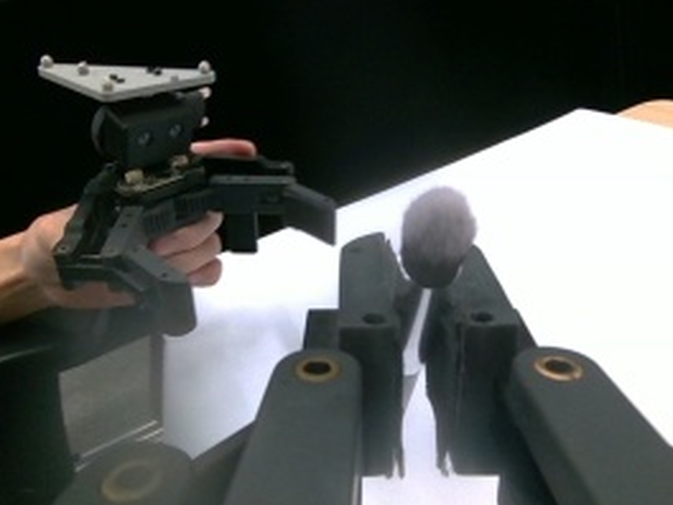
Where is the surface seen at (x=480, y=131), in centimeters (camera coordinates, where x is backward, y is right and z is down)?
(-124.6, 33.0, -27.6)

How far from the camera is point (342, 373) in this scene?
0.235 feet

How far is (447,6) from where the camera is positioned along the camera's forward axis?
3.670 feet

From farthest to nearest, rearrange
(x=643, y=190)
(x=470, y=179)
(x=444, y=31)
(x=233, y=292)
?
1. (x=444, y=31)
2. (x=470, y=179)
3. (x=233, y=292)
4. (x=643, y=190)

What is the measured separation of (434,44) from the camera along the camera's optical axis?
1.140 metres

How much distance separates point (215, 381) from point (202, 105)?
0.640 ft

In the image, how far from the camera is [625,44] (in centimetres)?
127.8

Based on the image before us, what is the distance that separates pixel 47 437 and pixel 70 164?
0.756m

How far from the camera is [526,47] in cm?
120.1

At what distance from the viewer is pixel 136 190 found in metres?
0.282

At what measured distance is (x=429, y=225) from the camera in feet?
0.254

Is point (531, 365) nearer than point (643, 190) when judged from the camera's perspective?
Yes

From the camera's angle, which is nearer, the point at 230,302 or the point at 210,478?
the point at 210,478

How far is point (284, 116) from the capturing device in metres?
1.107

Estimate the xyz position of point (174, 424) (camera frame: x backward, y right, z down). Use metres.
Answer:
(-0.367, -0.106, 0.113)

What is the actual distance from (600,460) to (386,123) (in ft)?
3.806

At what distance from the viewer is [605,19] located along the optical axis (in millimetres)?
1238

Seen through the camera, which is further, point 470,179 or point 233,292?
point 470,179

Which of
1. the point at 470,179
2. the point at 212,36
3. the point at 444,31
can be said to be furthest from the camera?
the point at 444,31

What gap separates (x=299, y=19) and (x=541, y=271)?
836 millimetres

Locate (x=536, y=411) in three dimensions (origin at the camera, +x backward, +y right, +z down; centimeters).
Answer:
(-6.4, 2.4, 1.9)

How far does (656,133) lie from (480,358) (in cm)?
52.7

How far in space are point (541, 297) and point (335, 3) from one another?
0.872 m
